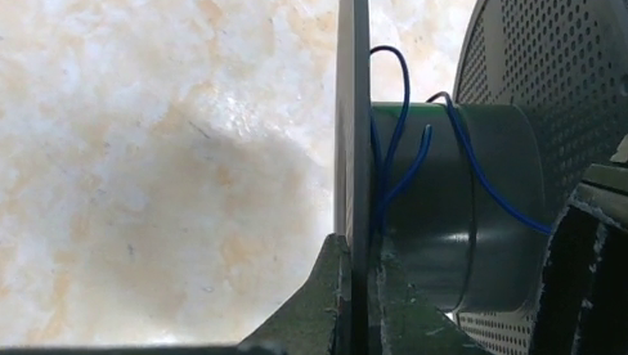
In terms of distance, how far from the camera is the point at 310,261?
1.262 ft

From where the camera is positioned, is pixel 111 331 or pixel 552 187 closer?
pixel 552 187

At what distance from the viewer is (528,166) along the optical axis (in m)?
0.173

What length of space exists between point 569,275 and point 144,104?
0.988 ft

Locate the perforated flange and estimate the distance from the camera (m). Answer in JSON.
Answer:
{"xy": [556, 48], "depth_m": 0.162}

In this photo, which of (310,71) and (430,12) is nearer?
(310,71)

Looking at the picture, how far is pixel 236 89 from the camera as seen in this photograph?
38.1 cm

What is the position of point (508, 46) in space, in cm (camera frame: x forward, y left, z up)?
(19.6, -7.1, 4.7)

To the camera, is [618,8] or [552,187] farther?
[552,187]

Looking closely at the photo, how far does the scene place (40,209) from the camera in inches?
13.05

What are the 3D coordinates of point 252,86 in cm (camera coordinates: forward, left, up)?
(38.5, 4.1, 6.2)

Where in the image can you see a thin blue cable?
[402,118]

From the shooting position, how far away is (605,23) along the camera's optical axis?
5.47 inches

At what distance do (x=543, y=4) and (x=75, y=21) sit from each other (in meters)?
0.285

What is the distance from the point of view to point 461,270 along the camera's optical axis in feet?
0.557

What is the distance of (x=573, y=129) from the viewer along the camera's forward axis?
15.4cm

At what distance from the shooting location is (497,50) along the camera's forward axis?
0.205 meters

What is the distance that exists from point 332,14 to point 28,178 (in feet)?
0.754

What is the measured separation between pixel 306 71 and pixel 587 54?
27.0 cm
